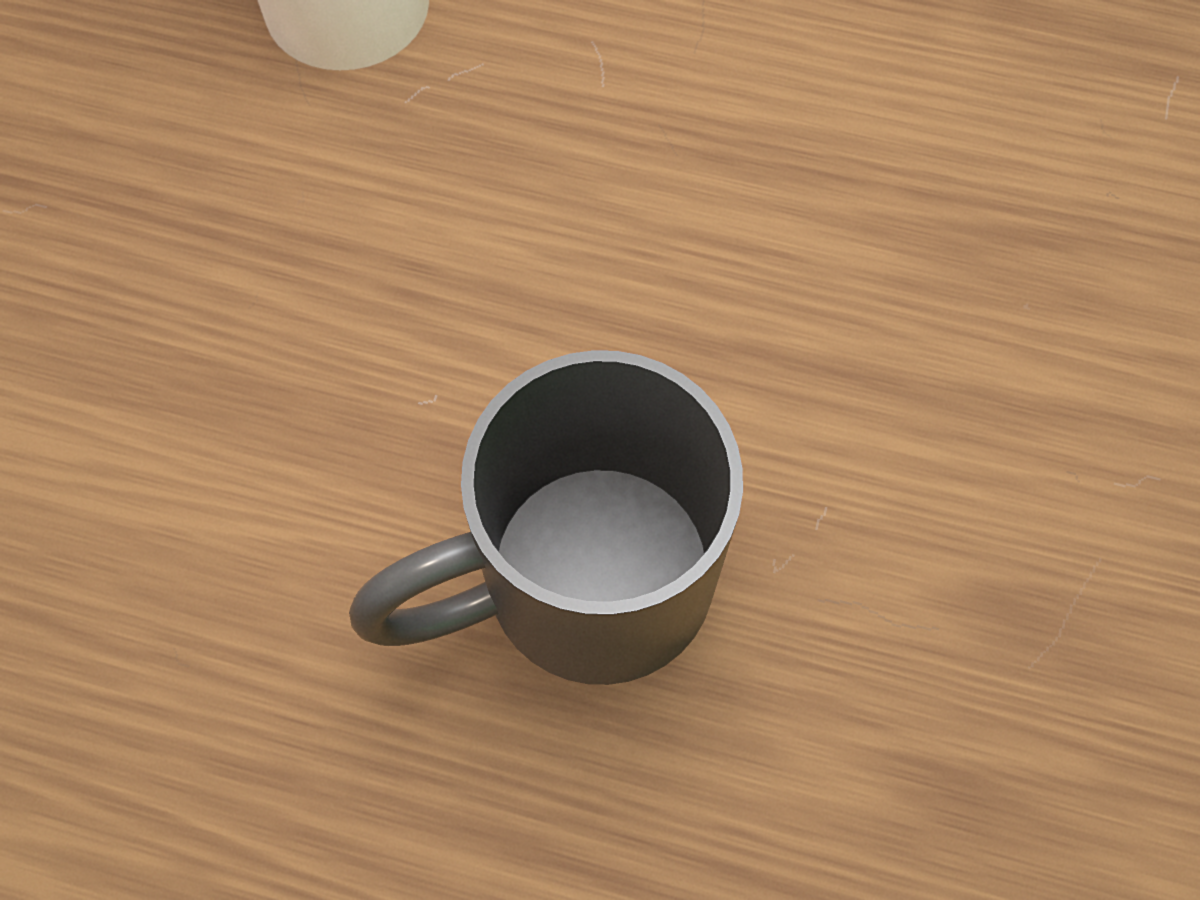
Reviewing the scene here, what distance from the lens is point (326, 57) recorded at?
44.8 centimetres

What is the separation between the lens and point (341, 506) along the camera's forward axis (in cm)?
39.2

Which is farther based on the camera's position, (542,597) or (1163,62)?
(1163,62)

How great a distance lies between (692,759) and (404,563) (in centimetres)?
10.9

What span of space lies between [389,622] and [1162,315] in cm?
26.9

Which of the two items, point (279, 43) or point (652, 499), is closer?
point (652, 499)

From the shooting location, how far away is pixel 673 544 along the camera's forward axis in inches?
15.09

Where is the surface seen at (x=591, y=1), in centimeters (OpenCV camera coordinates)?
(-0.3, -16.4, 46.5)

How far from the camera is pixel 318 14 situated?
0.427m

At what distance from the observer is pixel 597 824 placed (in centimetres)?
35.7

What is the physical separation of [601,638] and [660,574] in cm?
6.4

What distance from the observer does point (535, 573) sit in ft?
1.246

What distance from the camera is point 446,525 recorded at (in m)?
0.390

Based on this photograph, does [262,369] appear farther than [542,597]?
Yes

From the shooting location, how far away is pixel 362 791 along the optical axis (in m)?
0.360

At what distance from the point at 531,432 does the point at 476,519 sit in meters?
0.048

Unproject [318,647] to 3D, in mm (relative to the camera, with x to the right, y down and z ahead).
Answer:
(-83, 58, 375)

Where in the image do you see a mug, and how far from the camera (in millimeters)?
(580, 522), 386 millimeters
